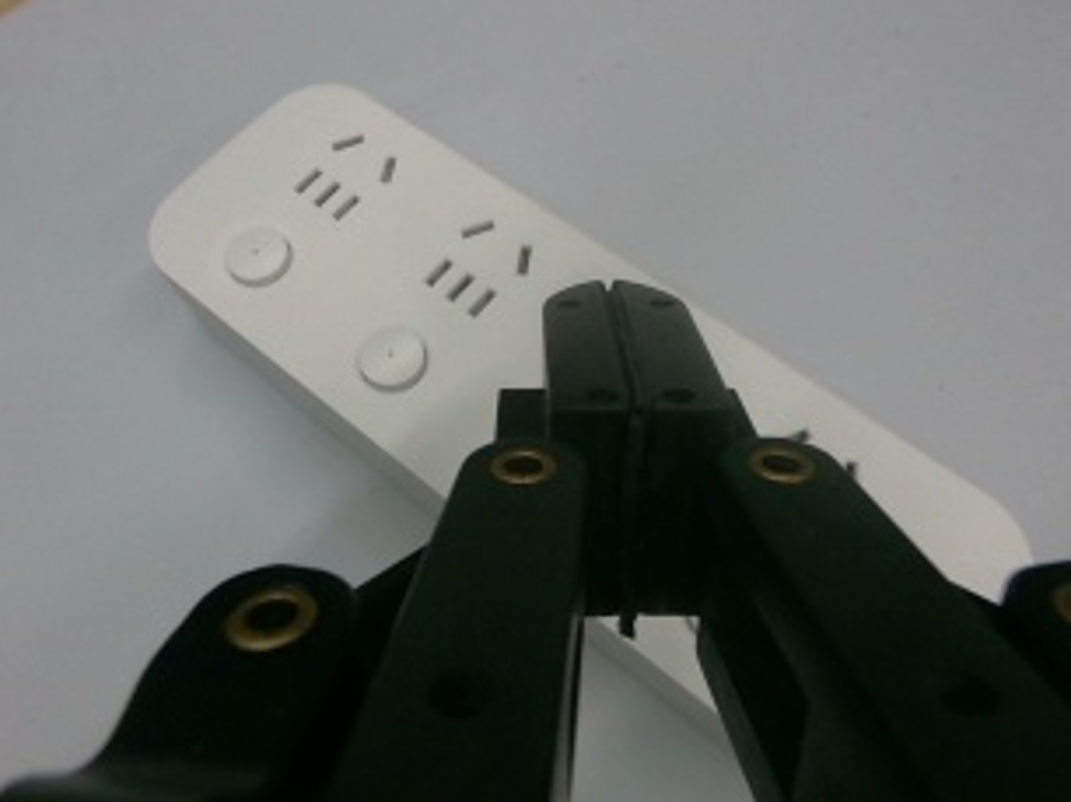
How far does the camera sit from the round button near <397, 355>? A rough figure will do. Answer in a sentence.
Answer:
Its depth is about 16 cm.
